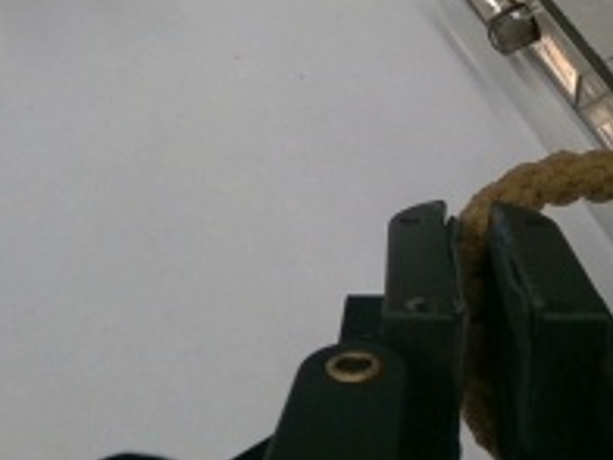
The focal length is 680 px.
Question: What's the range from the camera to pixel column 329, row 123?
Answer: 195mm

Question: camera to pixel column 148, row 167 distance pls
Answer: 205mm

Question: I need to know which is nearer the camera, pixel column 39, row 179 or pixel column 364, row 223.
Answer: pixel column 364, row 223

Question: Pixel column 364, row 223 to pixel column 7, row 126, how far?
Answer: 121mm

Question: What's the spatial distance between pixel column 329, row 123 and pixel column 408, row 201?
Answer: 34mm

